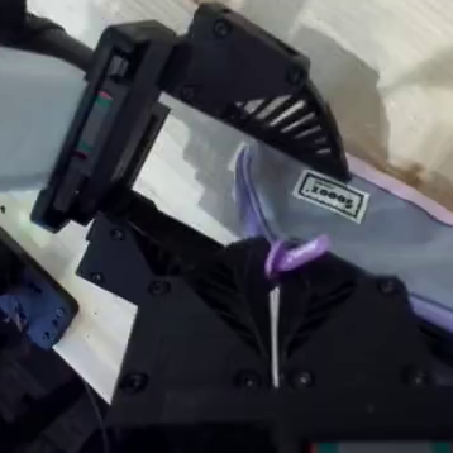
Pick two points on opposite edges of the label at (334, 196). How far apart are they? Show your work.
Actual size: about 3.9 cm
Endpoints: (298, 181), (365, 209)
Size in pixels = sqrt((365 - 298)^2 + (209 - 181)^2) = 73 px
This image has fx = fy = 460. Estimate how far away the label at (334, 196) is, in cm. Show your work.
Depth = focal length * actual size / size in pixels = 460 * 3.9 / 73 = 24.6 cm
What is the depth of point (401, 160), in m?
0.309
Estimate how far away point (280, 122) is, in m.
0.219
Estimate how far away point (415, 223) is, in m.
0.256
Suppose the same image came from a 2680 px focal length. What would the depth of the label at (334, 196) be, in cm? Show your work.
Depth = focal length * actual size / size in pixels = 2680 * 3.9 / 73 = 143.2 cm
